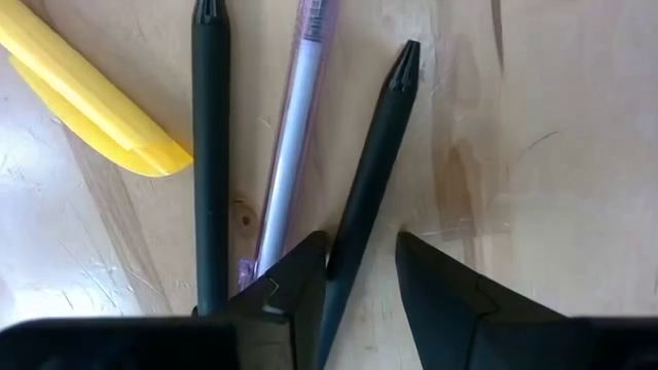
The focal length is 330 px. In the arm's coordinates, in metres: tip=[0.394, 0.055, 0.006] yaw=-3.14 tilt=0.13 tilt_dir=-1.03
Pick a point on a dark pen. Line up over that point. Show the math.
Dark pen: pixel (372, 169)
Where the gripper would land: (362, 246)
Gap right in the image ≈ 0.002 m
Gap up in the image ≈ 0.028 m
Image right, in the arm's axes = (cos(yaw), sin(yaw)) = (cos(-3.14), sin(-3.14)) = (-1.000, -0.002)
Image up, in the arm's axes = (-sin(yaw), cos(yaw)) = (0.002, -1.000)
Move = gap right × image right + gap up × image up = 0.002 × (-1.000, -0.002) + 0.028 × (0.002, -1.000) = (-0.002, -0.028) m
New position = tip + move = (0.394, 0.055) + (-0.002, -0.028) = (0.392, 0.027) m
Length of the move = √((-0.002)² + (-0.028)²) = 0.028 m
Lined up before the move (within 0.02 m)? 0.028 ≥ 0.02, so no
